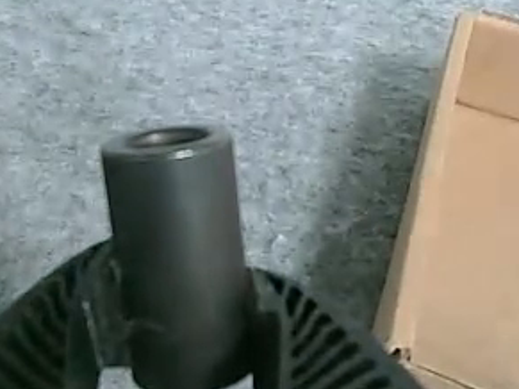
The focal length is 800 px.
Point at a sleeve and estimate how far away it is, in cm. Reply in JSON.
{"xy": [170, 231], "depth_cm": 10.3}
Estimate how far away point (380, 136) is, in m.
0.30
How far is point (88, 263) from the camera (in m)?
0.11
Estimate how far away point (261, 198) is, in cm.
26.9
